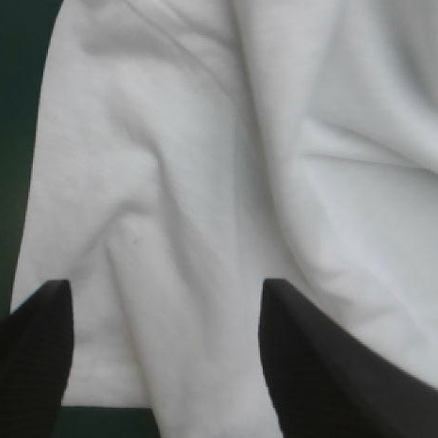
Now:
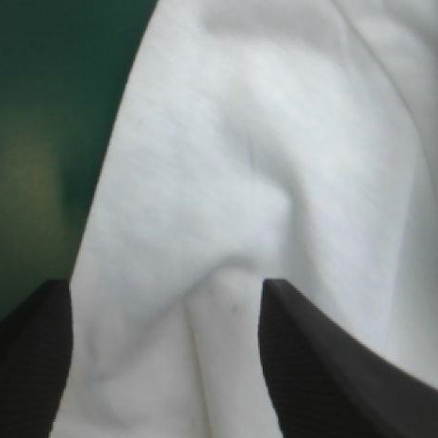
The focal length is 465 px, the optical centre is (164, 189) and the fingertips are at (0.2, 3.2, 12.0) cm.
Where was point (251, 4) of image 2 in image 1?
[107, 34]
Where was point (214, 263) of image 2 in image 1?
[115, 209]
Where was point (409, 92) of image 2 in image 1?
[222, 80]
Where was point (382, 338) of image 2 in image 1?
[232, 246]
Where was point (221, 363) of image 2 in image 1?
[134, 281]
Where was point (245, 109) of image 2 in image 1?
[121, 102]
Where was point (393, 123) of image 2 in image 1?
[216, 101]
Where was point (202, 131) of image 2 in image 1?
[97, 120]
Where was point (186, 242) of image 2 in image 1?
[95, 197]
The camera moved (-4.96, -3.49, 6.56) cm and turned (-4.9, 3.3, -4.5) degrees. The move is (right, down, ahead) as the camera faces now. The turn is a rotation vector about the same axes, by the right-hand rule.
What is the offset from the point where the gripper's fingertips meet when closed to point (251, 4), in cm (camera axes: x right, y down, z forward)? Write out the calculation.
Match in image 1: (107, 34)
Lens distortion: small
With the camera's turn undone = (107, 34) rotated by (4.9, -3.3, 4.5) degrees = (92, -18)
Disparity in x = 92 − 251 = -159 px
Pixels from centre = 92 − 164 = -72 px
Depth = (focal length × move right − pixels from centre × move ahead) / disparity = (465 × (-4.96) − (-72) × 6.56) / (-159) = (-2306.4 − (-472.32)) / (-159) = -1834.08 / (-159) = 11.5 cm
Right of the camera = (x − centre x) × depth / focal length = (251 − 164) × 11.5 / 465 = 2.2 cm
Down from the camera = (y − centre y) × depth / focal length = (4 − 189) × 11.5 / 465 = -4.6 cm
From the fingertips = (right, down, depth) − fingertips = (2.2, -4.6, 11.5) − (0.2, 3.2, 12.0) = (2.0, -7.8, -0.5) cm
Would closing now pinch that exact spot? no
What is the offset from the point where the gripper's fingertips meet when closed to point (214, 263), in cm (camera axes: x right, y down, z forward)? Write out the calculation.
Match in image 1: (115, 209)
Lens distortion: small
With the camera's turn undone = (115, 209) rotated by (4.9, -3.3, 4.5) degrees = (88, 164)
Disparity in x = 88 − 214 = -126 px
Pixels from centre = 88 − 164 = -76 px
Depth = (focal length × move right − pixels from centre × move ahead) / disparity = (465 × (-4.96) − (-76) × 6.56) / (-126) = (-2306.4 − (-498.56)) / (-126) = -1807.84 / (-126) = 14.3 cm
Right of the camera = (x − centre x) × depth / focal length = (214 − 164) × 14.3 / 465 = 1.5 cm
Down from the camera = (y − centre y) × depth / focal length = (263 − 189) × 14.3 / 465 = 2.3 cm
From the fingertips = (right, down, depth) − fingertips = (1.5, 2.3, 14.3) − (0.2, 3.2, 12.0) = (1.3, -0.9, 2.3) cm
Would closing now pinch that exact spot? no
